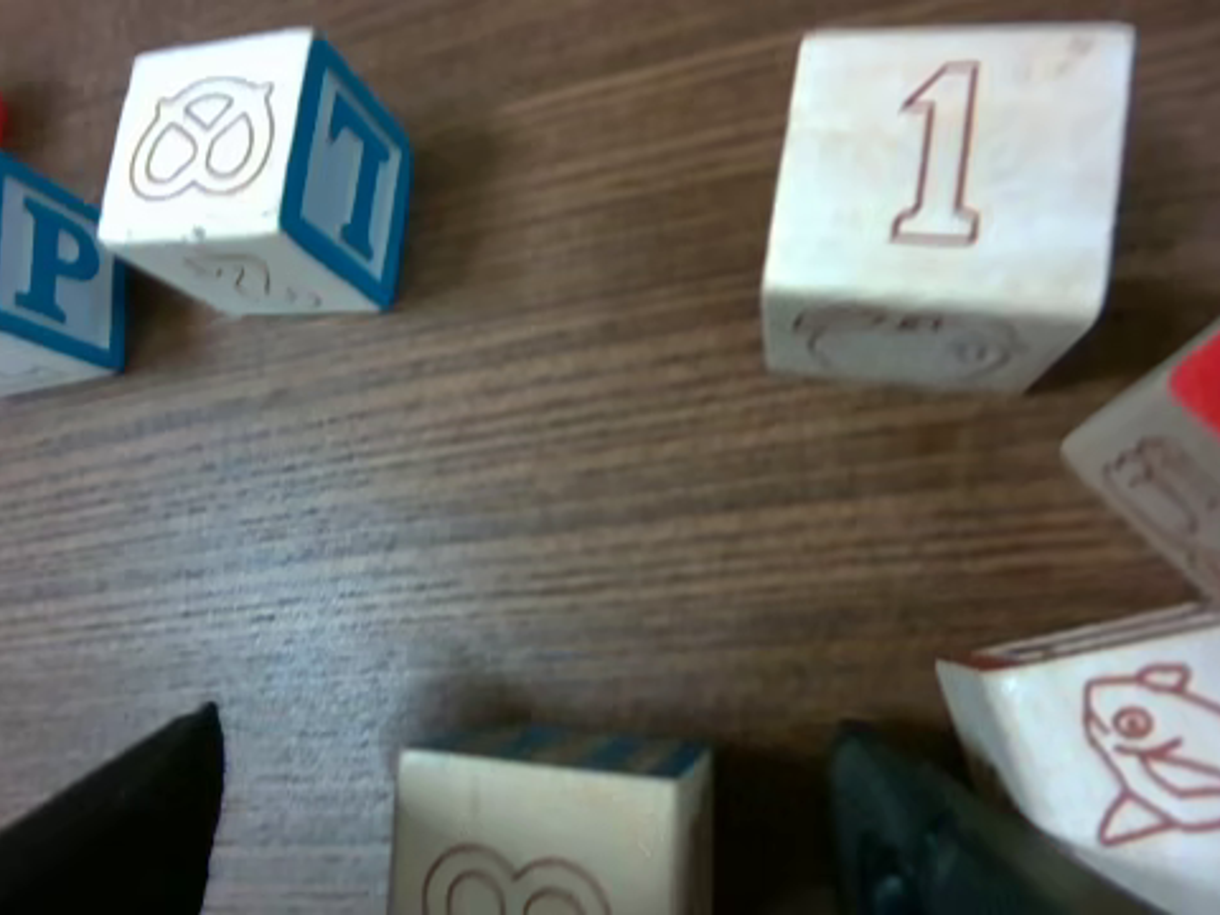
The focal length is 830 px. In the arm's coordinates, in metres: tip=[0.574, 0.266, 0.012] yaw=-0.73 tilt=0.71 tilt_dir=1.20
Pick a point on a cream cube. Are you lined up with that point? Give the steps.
Cream cube: pixel (946, 199)
Going straight down, the gripper lands at: (521, 758)
Gap right in the image ≈ 0.049 m
Gap up in the image ≈ 0.057 m
Image right, in the arm's axes = (cos(yaw), sin(yaw)) = (cos(-0.73), sin(-0.73)) = (0.745, -0.667)
Image up, in the arm's axes = (-sin(yaw), cos(yaw)) = (0.667, 0.745)
Move = gap right × image right + gap up × image up = 0.049 × (0.745, -0.667) + 0.057 × (0.667, 0.745) = (0.075, 0.010) m
Goal = tip + move = (0.574, 0.266) + (0.075, 0.010) = (0.649, 0.276) m
Length of the move = √(0.075² + 0.010²) = 0.076 m
Lined up (within 0.02 m)? 0.076 ≥ 0.02, so no
